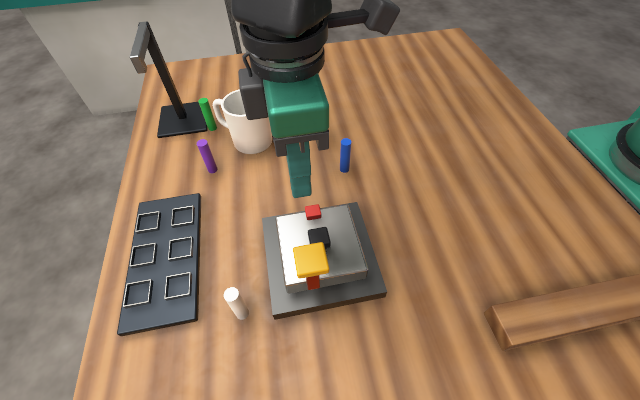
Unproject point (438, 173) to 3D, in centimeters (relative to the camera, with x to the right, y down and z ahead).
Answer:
(21.6, -4.8, 60.1)

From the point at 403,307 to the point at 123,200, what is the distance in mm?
496

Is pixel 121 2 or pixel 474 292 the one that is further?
pixel 121 2

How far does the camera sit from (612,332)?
43.0 centimetres

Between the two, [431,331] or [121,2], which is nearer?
[431,331]

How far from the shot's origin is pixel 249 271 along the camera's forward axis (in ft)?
1.611

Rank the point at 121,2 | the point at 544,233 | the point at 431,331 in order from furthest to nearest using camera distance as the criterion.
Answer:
1. the point at 121,2
2. the point at 544,233
3. the point at 431,331

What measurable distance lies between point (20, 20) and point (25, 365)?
3.161 metres

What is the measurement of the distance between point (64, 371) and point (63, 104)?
1.735 m

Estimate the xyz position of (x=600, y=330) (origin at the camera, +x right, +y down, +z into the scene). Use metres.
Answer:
(0.366, 0.170, 0.431)

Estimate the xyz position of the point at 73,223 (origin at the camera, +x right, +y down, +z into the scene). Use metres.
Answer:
(-1.178, 0.112, 1.579)

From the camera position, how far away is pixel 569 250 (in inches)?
19.78

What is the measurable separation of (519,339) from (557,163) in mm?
374

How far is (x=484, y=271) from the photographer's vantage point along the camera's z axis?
1.589 ft

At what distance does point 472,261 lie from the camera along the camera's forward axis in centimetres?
49.4

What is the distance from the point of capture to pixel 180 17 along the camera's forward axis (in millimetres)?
1732

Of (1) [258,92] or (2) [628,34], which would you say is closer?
(1) [258,92]

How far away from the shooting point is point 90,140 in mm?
1934

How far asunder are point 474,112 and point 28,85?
9.495ft

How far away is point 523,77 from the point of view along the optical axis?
7.345 ft

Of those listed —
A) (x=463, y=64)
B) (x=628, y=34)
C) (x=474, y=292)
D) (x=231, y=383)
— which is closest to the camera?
(x=231, y=383)

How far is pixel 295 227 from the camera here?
475mm

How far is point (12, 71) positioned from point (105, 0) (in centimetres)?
142.5
